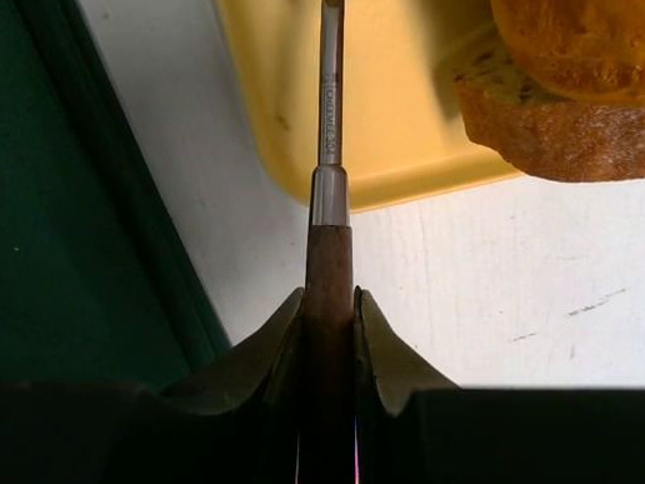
**The metal spatula at (326, 273) — depth? A rough figure will do.**
11 centimeters

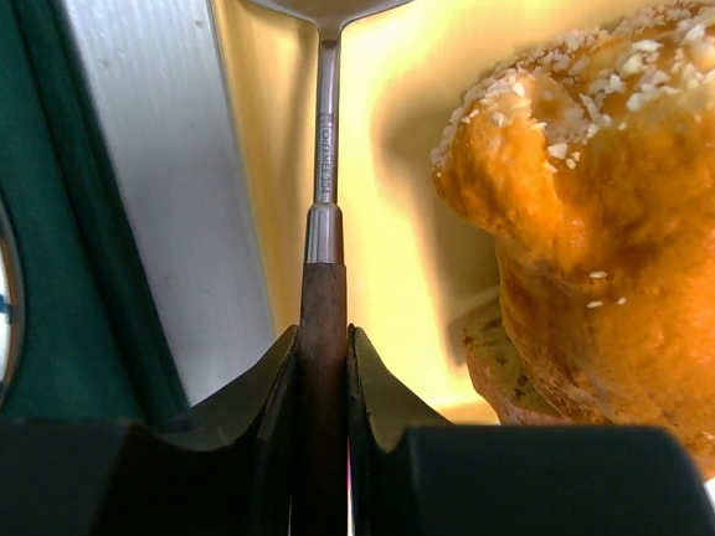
**The large orange-crusted loaf chunk at (595, 202) — depth? A rough figure will do.**
9 centimeters

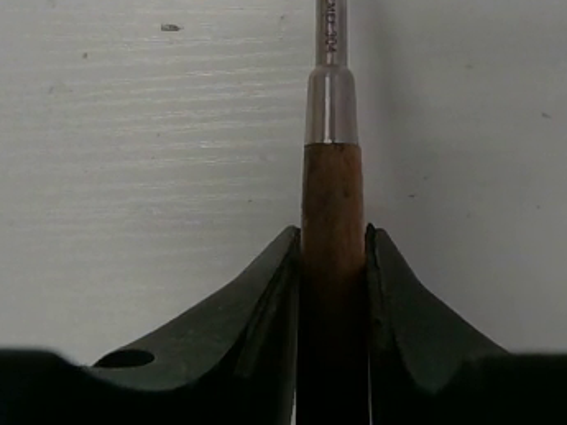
**The spatula at (331, 48) — depth? A rough figure will do.**
12 centimeters

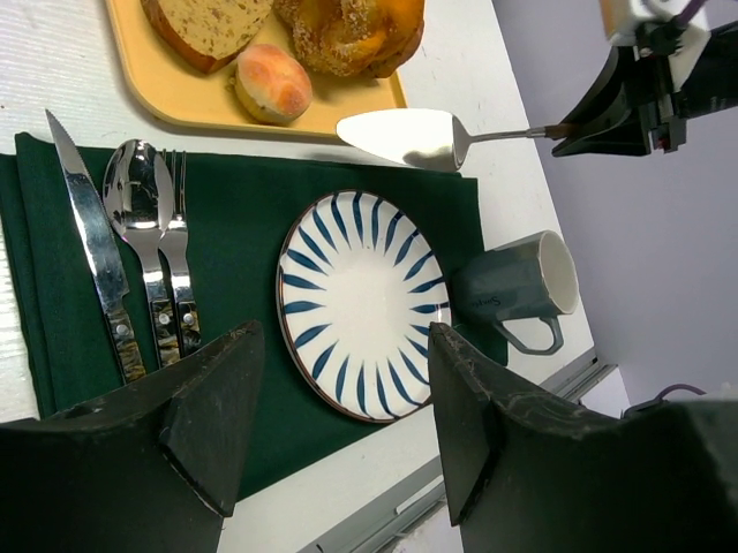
**The seeded slice at (208, 24) — depth? A rough figure will do.**
34 centimeters

